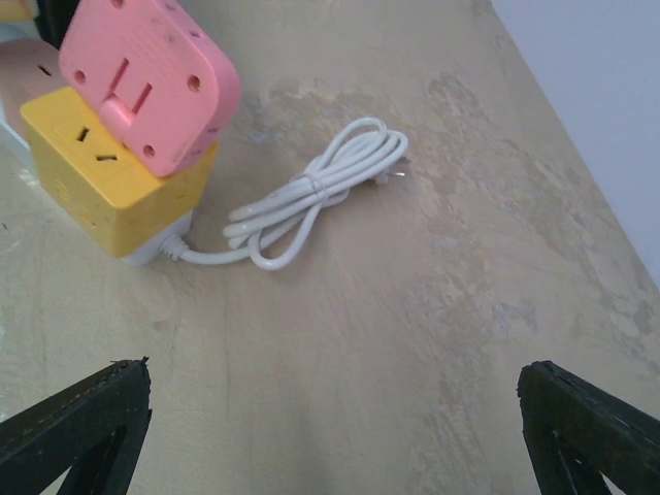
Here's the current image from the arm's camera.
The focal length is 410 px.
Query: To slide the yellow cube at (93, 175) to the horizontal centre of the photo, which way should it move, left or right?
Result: Right.
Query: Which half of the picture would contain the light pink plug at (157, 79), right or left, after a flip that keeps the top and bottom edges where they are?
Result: Right.
